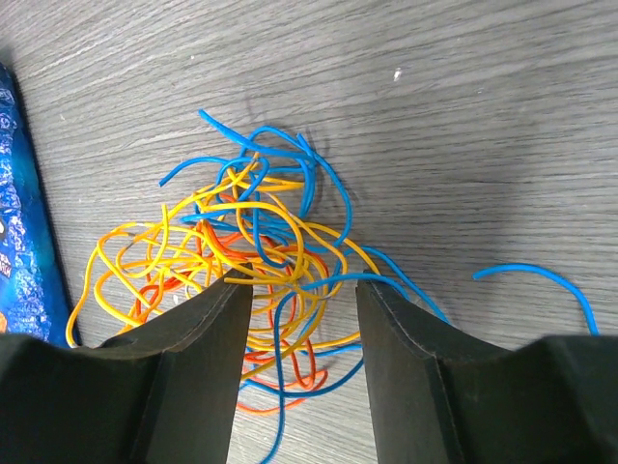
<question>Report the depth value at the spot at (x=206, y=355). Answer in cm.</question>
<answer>8.7</answer>
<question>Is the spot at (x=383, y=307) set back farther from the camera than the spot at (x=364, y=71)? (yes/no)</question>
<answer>No.</answer>
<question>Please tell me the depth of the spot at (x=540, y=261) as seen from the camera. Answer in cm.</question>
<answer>11.6</answer>
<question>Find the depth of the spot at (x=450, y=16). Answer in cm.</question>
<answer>10.9</answer>
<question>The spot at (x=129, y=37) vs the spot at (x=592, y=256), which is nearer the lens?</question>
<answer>spot at (x=592, y=256)</answer>
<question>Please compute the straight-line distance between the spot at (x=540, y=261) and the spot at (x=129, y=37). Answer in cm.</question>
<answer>19.8</answer>
